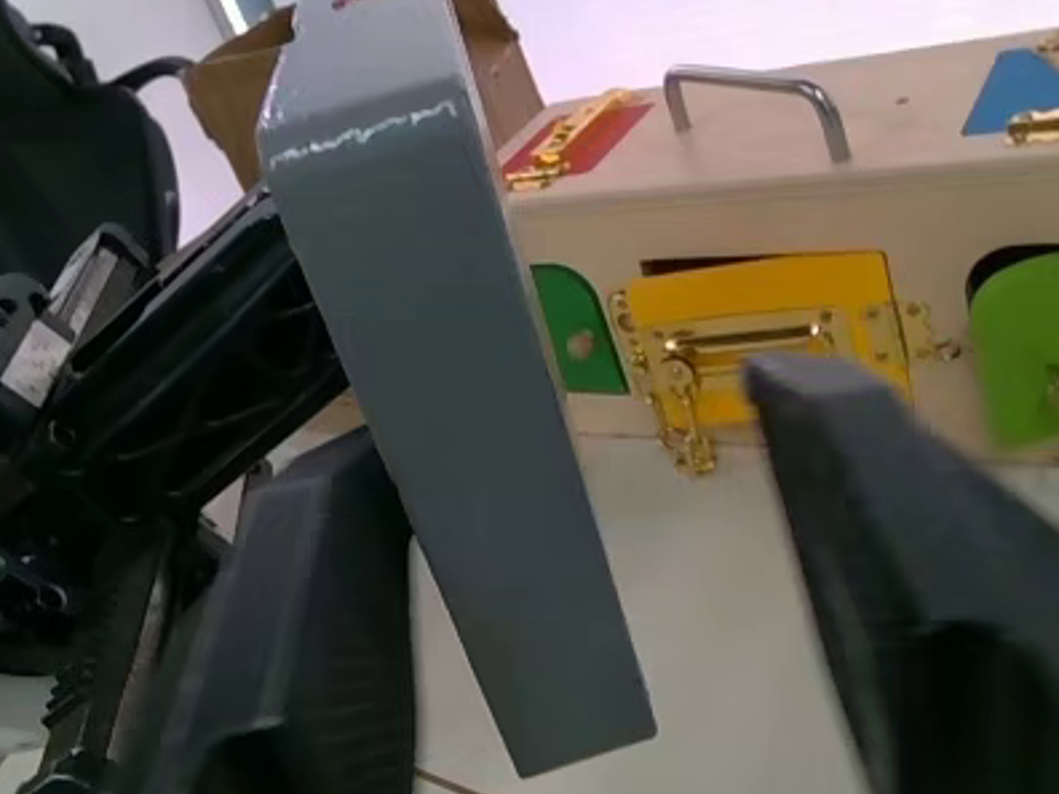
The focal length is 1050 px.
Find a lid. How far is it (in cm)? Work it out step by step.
Position in the image: (450, 498)
Edges: (354, 385), (542, 332)
Size in pixels = √((542 - 354)² + (385 - 332)²) = 195 px
Actual size ≈ 1.6 cm
Depth = focal length × actual size / size in pixels = 1050 × 1.6 / 195 = 8.6 cm
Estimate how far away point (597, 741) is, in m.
0.11
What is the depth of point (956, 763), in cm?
7.6
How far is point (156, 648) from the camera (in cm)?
14.1
